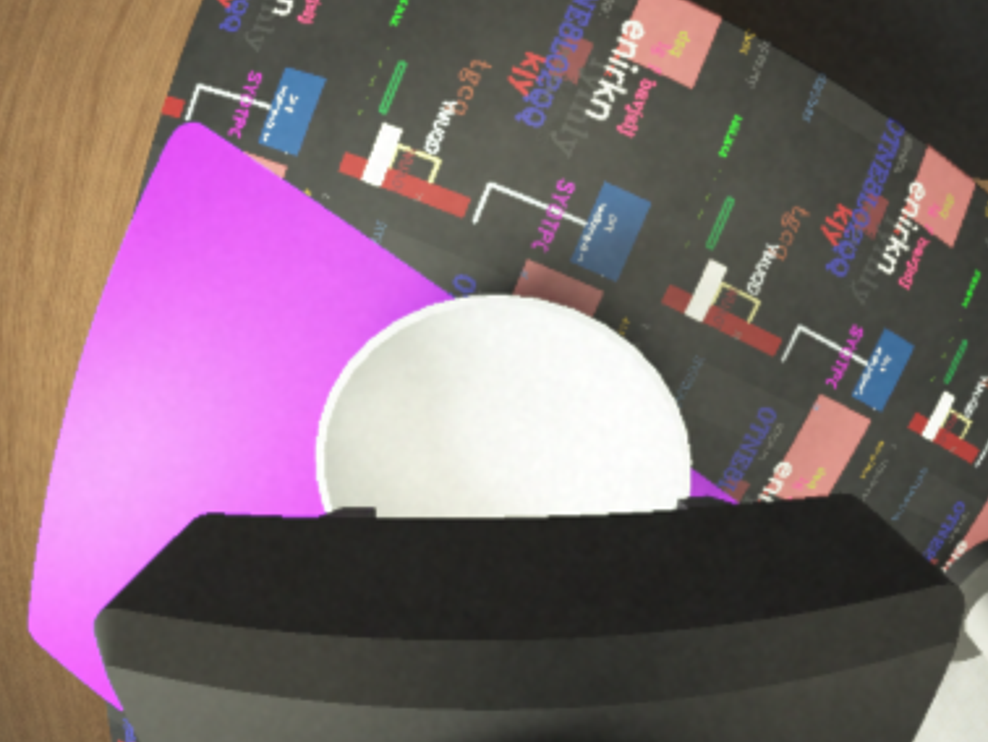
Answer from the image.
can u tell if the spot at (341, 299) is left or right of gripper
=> Left.
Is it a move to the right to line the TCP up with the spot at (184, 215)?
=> No.
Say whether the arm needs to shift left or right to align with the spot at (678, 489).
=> Right.
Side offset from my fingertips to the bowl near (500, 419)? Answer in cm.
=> 0.9 centimetres to the left.
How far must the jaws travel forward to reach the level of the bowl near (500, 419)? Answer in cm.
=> About 14.2 centimetres.
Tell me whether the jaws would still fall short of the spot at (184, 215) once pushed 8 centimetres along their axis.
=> Yes.
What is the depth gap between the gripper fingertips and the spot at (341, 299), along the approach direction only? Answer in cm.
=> About 14.8 centimetres.
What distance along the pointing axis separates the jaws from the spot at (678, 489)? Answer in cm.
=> About 9.8 centimetres.
